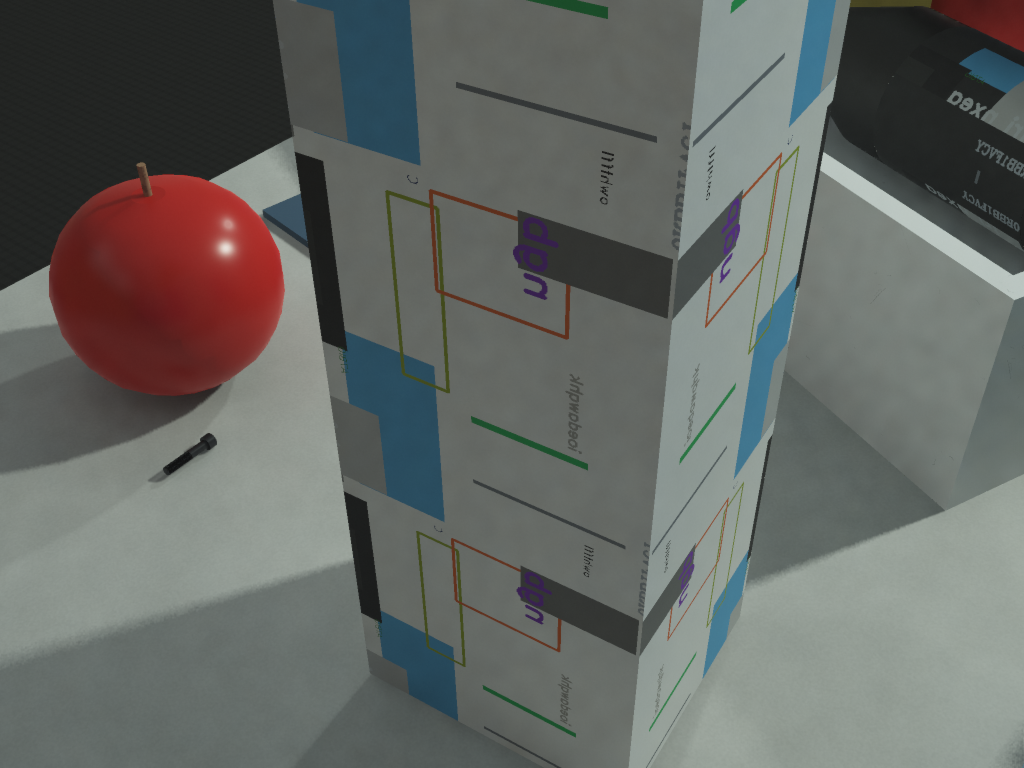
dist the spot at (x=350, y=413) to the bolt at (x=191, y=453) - 13.6 centimeters
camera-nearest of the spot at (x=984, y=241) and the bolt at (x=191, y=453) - the bolt at (x=191, y=453)
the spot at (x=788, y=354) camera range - 38.3 centimeters
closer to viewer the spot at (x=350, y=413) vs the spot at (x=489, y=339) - the spot at (x=489, y=339)
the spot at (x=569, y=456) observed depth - 20.7 centimeters
